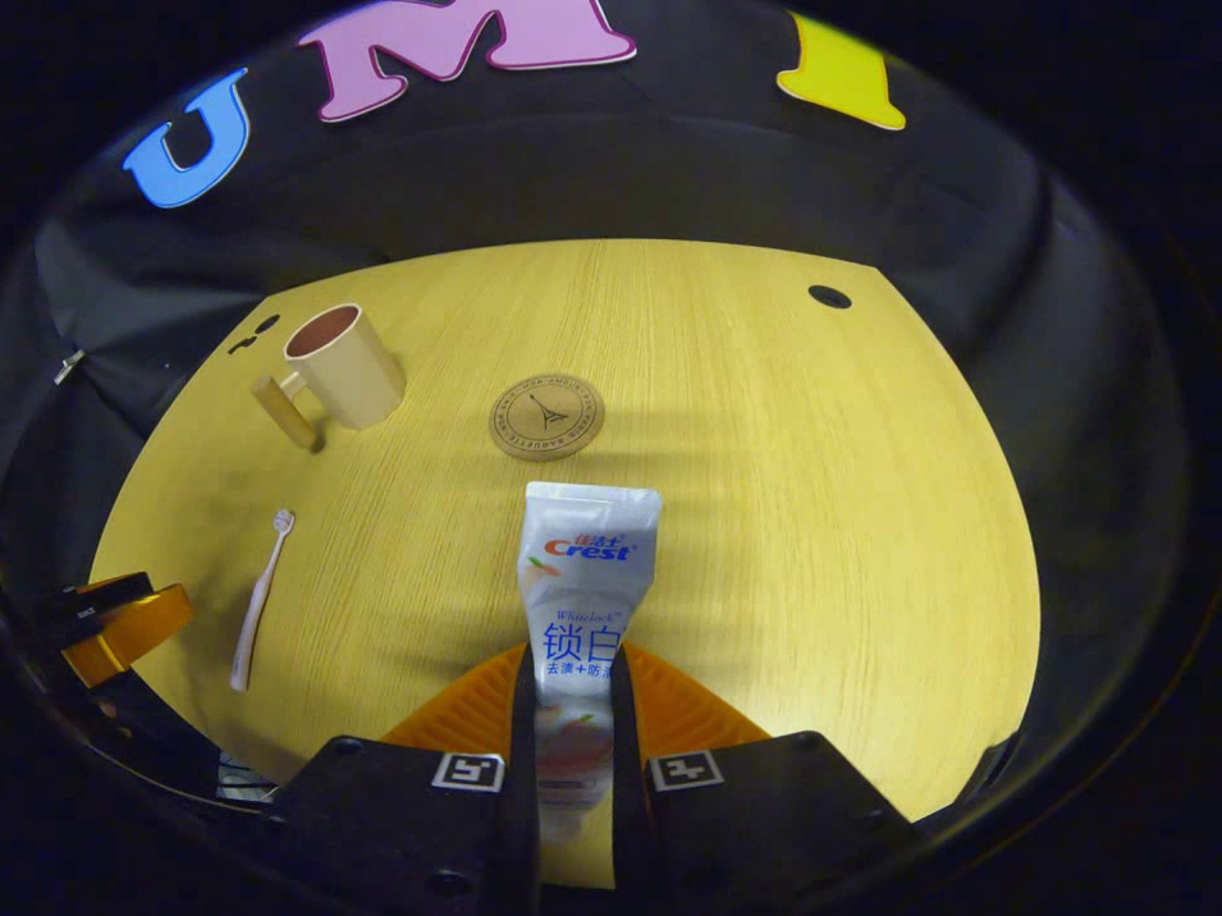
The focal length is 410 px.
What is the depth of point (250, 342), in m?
0.506
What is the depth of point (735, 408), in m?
0.310
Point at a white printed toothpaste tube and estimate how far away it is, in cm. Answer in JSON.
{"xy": [586, 558], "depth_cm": 12.8}
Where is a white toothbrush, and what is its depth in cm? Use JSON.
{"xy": [285, 516], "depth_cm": 29.7}
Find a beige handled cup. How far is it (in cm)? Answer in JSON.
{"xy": [337, 356], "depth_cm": 28.5}
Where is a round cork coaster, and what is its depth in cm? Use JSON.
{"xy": [547, 417], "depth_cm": 32.7}
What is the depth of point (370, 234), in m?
0.483
